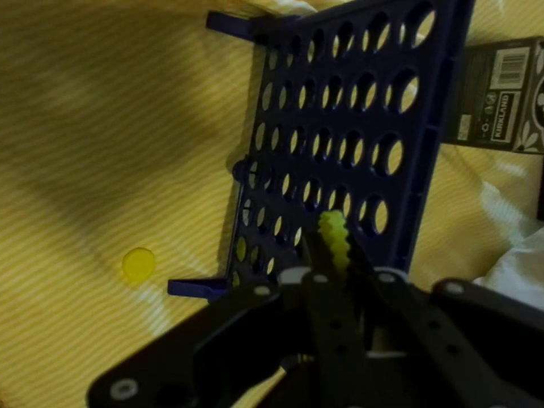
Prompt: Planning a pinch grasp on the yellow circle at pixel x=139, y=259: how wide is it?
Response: 3.1 cm.

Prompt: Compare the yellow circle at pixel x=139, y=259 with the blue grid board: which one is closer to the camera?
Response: The blue grid board.

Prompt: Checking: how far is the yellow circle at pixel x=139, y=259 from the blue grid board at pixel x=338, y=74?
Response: 25.6 cm.

